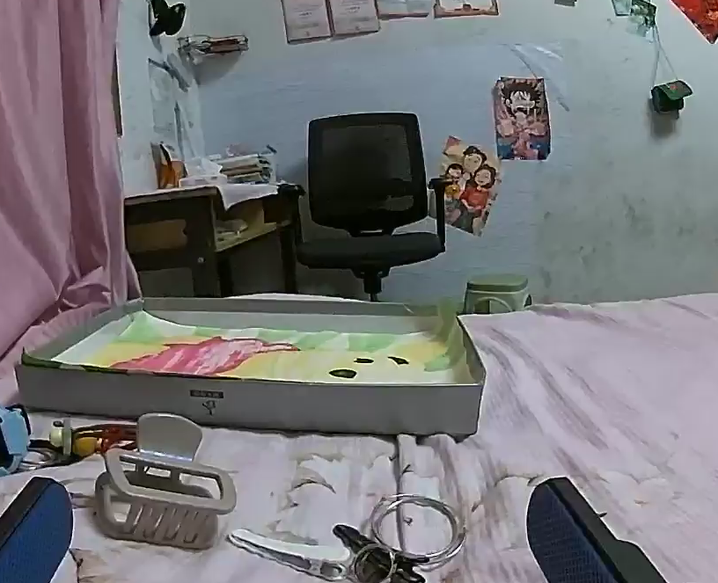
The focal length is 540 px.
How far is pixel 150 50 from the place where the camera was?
1737mm

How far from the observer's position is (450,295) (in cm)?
236.9

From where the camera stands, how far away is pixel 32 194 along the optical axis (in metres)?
0.895

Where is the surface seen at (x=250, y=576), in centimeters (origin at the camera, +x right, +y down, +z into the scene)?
(-4.3, 11.7, 19.8)

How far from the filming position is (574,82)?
216.6cm

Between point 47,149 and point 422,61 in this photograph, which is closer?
point 47,149

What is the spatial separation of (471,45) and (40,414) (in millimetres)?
2290

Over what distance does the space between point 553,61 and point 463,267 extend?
1029mm

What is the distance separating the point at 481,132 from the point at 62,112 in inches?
68.67

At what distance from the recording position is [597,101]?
2173 millimetres

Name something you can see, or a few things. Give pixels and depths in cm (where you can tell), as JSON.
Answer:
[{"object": "shallow grey box", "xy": [256, 408], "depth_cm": 34.0}, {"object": "red cord bracelet", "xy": [102, 436]}, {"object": "white hair clip", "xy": [291, 553], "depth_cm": 22.0}, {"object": "silver bangle", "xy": [419, 527]}]

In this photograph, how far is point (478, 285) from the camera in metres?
2.139

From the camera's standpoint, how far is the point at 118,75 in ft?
4.970

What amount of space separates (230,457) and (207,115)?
2252 mm

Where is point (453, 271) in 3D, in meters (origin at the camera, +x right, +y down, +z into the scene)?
(0.415, -0.090, 2.350)

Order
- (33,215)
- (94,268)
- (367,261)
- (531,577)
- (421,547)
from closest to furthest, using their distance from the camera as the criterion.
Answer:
(531,577) → (421,547) → (33,215) → (94,268) → (367,261)

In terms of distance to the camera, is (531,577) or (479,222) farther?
(479,222)

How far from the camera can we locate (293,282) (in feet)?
7.585
